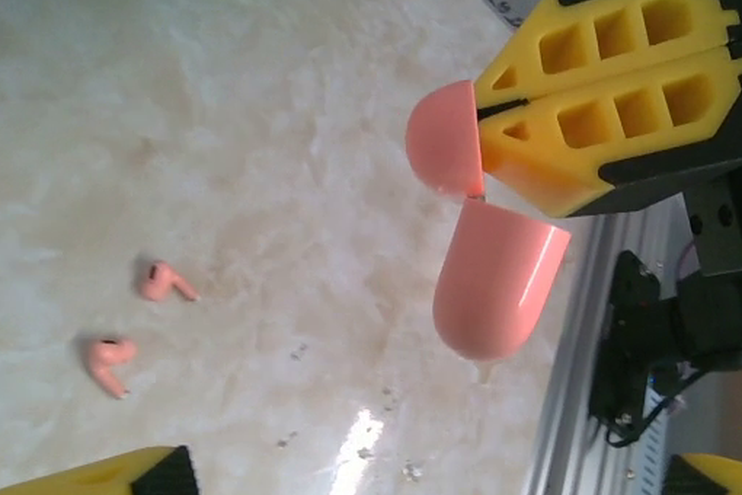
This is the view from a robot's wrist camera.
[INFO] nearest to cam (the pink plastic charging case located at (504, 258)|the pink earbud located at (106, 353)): pink plastic charging case
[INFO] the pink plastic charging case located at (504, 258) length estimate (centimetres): 3.0
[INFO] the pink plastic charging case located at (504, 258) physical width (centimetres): 2.0
